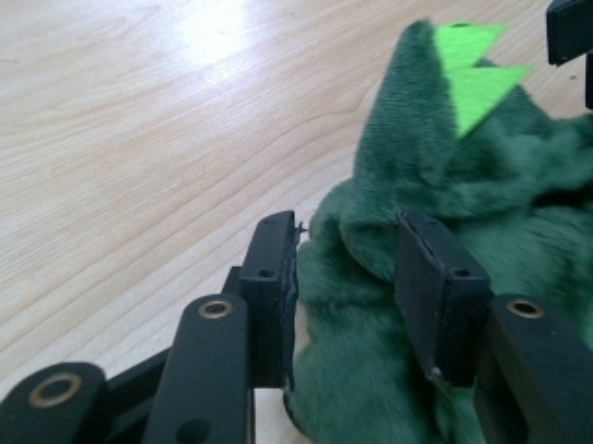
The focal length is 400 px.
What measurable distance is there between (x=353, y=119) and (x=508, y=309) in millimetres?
198

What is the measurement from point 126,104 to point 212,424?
23.3 cm

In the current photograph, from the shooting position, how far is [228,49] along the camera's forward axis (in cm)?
27.2

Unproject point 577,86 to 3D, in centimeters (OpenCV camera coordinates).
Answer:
(20.1, -9.7, 28.1)

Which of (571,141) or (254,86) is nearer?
(571,141)

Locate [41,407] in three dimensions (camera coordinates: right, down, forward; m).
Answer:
(-0.033, 0.024, 0.053)

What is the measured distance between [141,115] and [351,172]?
0.416 ft

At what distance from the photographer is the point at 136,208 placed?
206 mm

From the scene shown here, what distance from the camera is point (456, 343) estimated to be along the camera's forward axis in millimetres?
74

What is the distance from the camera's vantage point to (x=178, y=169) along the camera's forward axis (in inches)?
8.64

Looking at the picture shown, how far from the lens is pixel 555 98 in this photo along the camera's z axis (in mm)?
272

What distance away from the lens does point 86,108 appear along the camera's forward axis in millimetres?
237

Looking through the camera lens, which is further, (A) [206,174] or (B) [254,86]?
(B) [254,86]

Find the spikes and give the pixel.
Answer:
(473,69)

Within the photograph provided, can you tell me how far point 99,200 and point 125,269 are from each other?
4.2cm

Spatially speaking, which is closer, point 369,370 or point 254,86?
point 369,370

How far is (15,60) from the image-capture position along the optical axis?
0.827 ft

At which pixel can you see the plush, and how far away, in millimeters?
(356, 276), 141 millimeters

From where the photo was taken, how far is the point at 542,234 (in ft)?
0.449
